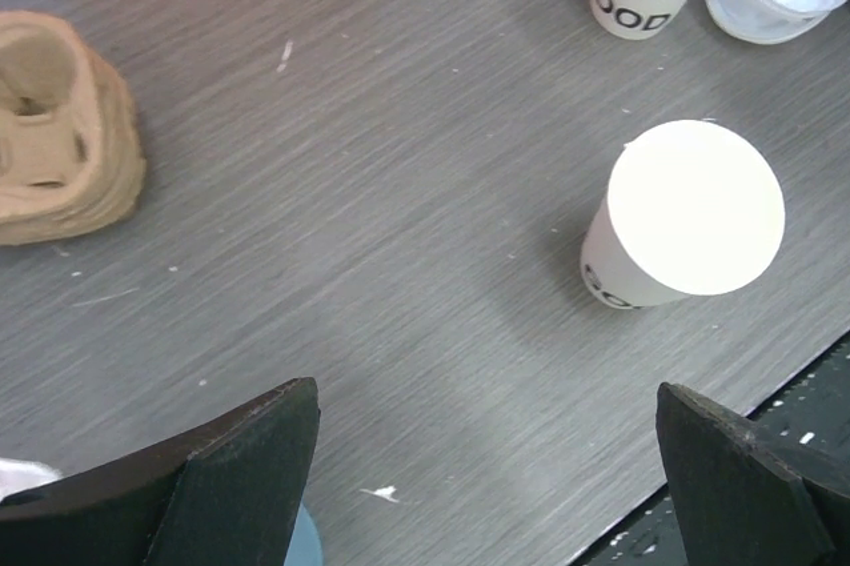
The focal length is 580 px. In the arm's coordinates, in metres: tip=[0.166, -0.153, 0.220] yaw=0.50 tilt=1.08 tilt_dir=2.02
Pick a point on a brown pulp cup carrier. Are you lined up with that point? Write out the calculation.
Brown pulp cup carrier: at (37, 165)
Going straight down, the gripper lands at: (453, 421)
Error right in the image ≈ -0.234 m
Error up in the image ≈ 0.136 m
Image right, in the arm's axes = (cos(yaw), sin(yaw)) = (cos(0.50), sin(0.50)) = (0.878, 0.479)
Image up, in the arm's axes = (-sin(yaw), cos(yaw)) = (-0.479, 0.878)
Move = error right × image right + error up × image up = -0.234 × (0.878, 0.479) + 0.136 × (-0.479, 0.878) = (-0.271, 0.007) m
Goal = tip + move = (0.166, -0.153) + (-0.271, 0.007) = (-0.105, -0.146) m
Distance to move = √((-0.271)² + 0.007²) = 0.271 m
Lined up (within 0.02 m)? 0.271 ≥ 0.02, so no
